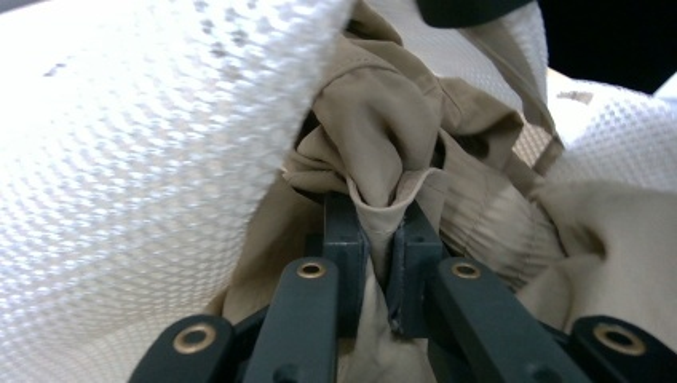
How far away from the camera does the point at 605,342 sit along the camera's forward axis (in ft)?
0.176

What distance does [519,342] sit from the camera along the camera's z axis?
0.054 metres

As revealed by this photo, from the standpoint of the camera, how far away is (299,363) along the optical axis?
50mm

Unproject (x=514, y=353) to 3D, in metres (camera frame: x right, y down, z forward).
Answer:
(0.027, 0.024, 0.052)

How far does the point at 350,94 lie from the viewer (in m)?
0.081

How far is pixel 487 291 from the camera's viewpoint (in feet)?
0.213

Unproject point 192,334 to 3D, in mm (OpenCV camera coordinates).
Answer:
(-24, 23, 57)

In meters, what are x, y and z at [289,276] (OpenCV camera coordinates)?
(-0.010, 0.017, 0.068)

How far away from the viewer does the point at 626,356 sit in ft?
0.168

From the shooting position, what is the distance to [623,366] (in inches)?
1.97

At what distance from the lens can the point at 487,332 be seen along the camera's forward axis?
0.185 ft

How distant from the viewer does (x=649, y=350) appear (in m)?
0.052
